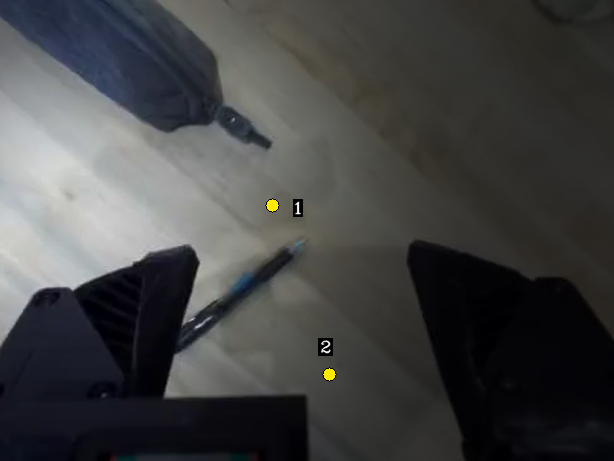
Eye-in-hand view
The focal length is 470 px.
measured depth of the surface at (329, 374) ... 40.3 cm
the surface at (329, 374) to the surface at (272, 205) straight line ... 15.2 cm
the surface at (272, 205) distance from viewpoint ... 39.9 cm
